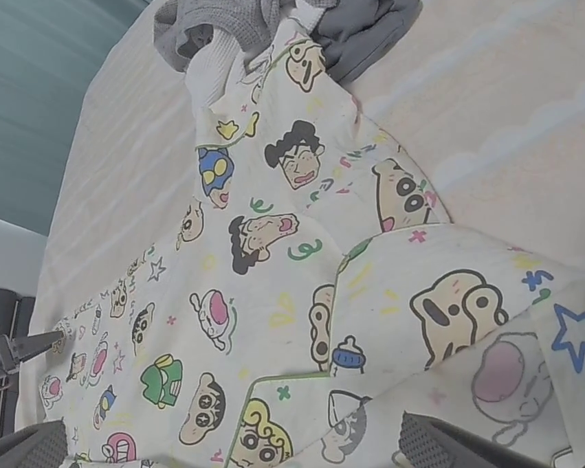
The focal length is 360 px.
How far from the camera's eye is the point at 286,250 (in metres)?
0.234

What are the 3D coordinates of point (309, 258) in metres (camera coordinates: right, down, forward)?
(0.011, 0.015, 0.220)

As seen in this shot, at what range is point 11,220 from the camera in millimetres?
1832

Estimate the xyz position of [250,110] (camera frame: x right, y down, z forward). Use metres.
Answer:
(-0.032, -0.100, 0.280)

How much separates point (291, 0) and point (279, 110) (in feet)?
0.322

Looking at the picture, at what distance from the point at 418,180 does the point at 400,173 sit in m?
0.011

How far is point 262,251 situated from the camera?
247 mm

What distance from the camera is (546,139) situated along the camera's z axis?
163mm

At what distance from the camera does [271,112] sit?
26.3 centimetres

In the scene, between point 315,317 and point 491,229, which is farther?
point 315,317

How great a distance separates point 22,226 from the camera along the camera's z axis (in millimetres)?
1900

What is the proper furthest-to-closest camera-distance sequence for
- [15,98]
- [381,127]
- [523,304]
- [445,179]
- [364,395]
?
[15,98], [381,127], [445,179], [364,395], [523,304]

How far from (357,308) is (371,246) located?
0.033m

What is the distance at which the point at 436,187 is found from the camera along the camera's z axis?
19.5cm

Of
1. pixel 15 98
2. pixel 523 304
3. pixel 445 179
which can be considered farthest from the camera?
pixel 15 98

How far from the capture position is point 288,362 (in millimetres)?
206

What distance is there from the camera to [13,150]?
58.39 inches

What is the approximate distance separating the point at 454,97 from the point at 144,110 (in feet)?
1.706

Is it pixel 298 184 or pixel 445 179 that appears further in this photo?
pixel 298 184

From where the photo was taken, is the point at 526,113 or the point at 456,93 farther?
the point at 456,93

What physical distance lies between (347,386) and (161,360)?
17.8cm

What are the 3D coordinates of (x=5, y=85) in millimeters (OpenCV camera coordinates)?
(-1264, -700, 1210)

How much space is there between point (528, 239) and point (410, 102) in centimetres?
11.6
